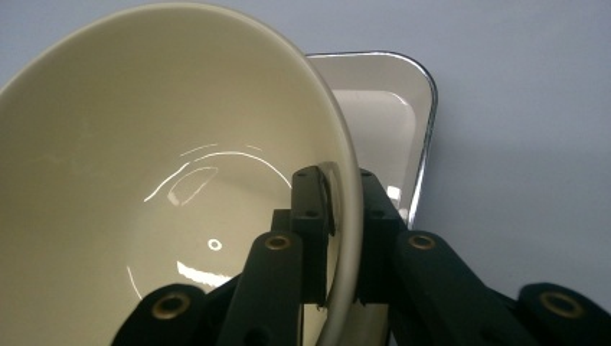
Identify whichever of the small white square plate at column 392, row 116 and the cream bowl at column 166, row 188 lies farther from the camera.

Looks like the cream bowl.

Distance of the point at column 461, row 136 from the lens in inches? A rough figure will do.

Roughly 5 inches.

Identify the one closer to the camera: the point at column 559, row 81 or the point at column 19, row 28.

The point at column 559, row 81.

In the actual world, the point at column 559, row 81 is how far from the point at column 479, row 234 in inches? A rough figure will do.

About 3 inches.

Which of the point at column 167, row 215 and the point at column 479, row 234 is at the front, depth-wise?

That's the point at column 479, row 234.

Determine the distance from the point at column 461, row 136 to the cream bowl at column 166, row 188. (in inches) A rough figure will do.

Close to 6 inches.

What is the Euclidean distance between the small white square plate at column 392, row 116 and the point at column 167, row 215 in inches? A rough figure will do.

Looks like 5 inches.

